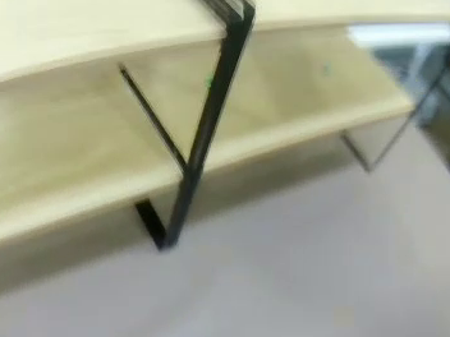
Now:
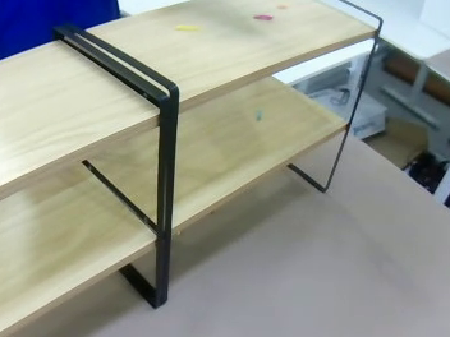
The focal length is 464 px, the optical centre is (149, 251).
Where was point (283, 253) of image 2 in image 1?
[312, 224]
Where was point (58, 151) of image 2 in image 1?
[94, 48]
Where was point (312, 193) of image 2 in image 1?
[355, 169]
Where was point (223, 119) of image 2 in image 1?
[285, 64]
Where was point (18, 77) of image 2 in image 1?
out of view
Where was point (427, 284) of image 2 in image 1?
out of view
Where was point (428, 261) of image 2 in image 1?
out of view
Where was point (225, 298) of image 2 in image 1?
[240, 257]
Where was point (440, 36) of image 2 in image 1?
out of view
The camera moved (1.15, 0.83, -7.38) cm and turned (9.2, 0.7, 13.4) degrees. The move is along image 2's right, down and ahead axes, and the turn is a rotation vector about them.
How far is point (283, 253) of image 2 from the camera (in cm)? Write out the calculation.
Match in image 1: (312, 224)
Lens distortion: too large to triangulate
Depth by eye ~ 74.5 cm
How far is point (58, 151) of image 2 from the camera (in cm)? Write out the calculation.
Match in image 1: (94, 48)
Lens distortion: too large to triangulate
Depth by eye ~ 37.9 cm
